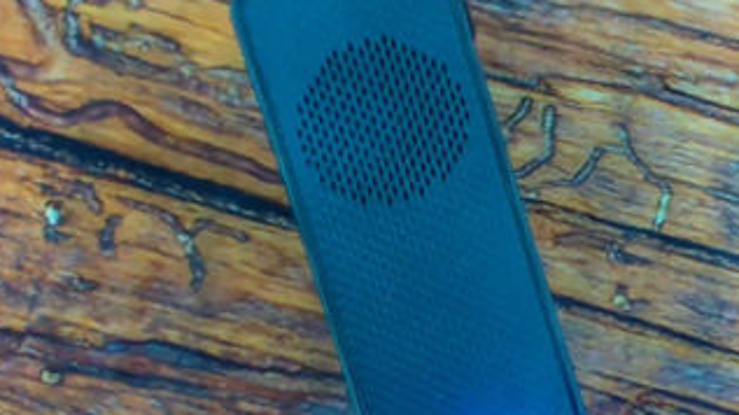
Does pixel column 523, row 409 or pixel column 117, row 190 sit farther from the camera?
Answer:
Pixel column 117, row 190
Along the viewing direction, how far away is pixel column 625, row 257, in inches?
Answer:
13.0 inches
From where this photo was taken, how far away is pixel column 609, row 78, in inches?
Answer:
13.0 inches
